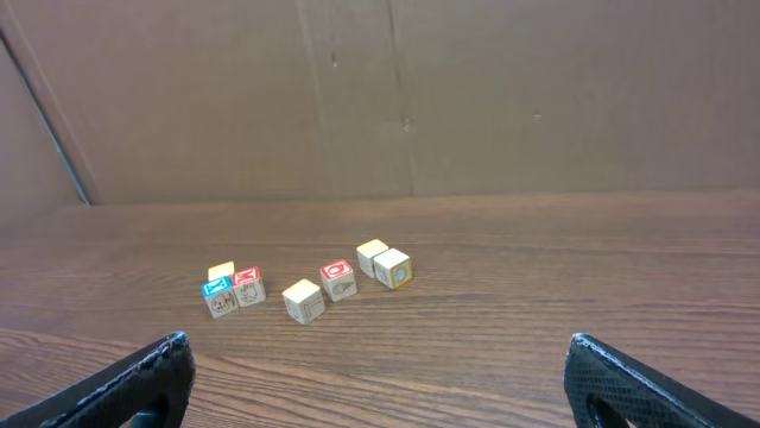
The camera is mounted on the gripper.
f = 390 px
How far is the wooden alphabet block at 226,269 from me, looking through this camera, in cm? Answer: 46.6 centimetres.
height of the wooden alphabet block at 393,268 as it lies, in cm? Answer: 3.1 centimetres.
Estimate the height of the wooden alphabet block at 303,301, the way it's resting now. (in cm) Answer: 3.1 centimetres.
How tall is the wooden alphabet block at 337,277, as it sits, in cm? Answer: 3.1 centimetres.
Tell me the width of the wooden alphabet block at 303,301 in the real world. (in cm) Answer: 3.9 centimetres.
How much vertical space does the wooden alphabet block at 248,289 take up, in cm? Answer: 3.2 centimetres.
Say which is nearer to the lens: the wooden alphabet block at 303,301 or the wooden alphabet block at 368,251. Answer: The wooden alphabet block at 303,301.
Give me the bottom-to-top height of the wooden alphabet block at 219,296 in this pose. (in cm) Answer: 3.2 centimetres.
